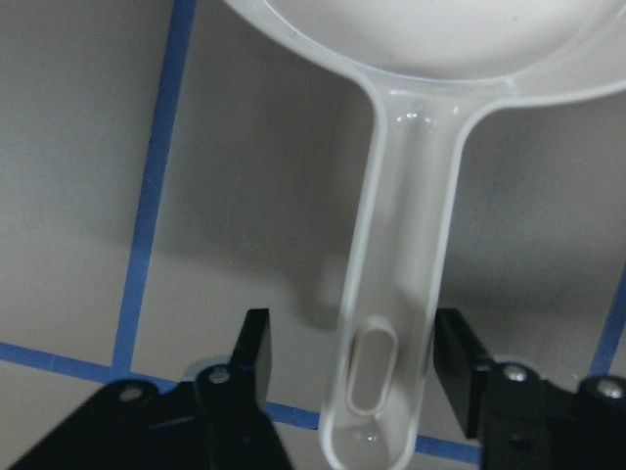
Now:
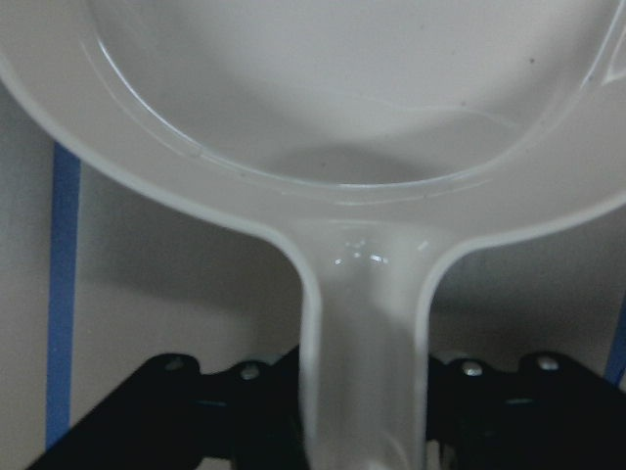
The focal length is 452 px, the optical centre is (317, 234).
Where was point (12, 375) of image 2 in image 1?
[119, 207]
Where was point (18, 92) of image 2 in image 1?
out of view
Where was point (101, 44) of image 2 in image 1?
out of view
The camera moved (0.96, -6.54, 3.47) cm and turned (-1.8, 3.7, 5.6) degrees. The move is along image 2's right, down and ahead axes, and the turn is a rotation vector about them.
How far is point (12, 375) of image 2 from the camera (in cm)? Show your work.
Same point in image 1: (119, 207)
Lens distortion: small
Corrected for the turn = (119, 207) rotated by (1.8, -3.7, -5.6) degrees = (80, 213)
Shift in y = 213 − 375 = -162 px
Pixels from centre = 213 − 234 = -21 px
Depth = (focal length × move down − pixels from centre × move ahead) / shift = (452 × (-6.54) − (-21) × 3.47) / (-162) = (-2956.08 − (-72.87)) / (-162) = -2883.21 / (-162) = 17.8 cm
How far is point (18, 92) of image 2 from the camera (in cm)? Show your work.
Same point in image 1: out of view, so can't triangulate
Estimated depth ≈ 13.2 cm
